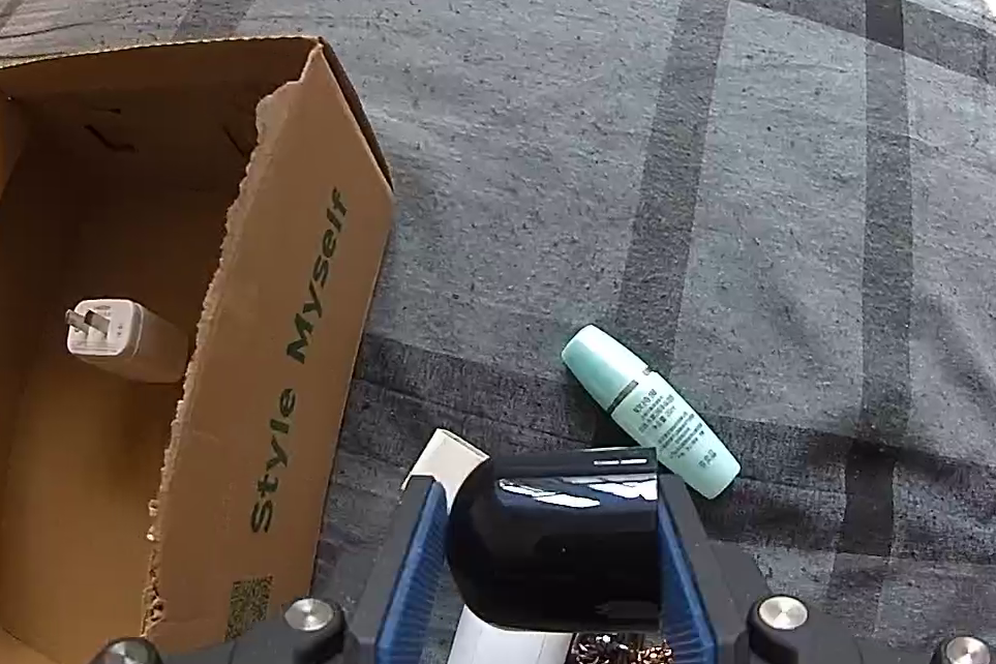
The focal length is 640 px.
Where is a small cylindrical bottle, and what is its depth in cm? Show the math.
Position in the image: (647, 409)
Edge pixels: (571, 338), (729, 484)
Size in the image = sqrt((729 - 571)**2 + (484 - 338)**2) = 215 px
Actual size ~ 8.8 cm
Depth = focal length * actual size / size in the image = 640 * 8.8 / 215 = 26.2 cm
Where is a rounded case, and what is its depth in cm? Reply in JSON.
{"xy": [560, 548], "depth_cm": 10.6}
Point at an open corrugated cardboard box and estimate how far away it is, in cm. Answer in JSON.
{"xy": [311, 274], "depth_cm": 21.6}
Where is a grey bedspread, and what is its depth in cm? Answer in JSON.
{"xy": [663, 47], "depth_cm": 32.4}
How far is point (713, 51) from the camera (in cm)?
32.3
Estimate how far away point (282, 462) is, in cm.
21.0
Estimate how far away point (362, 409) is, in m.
0.27
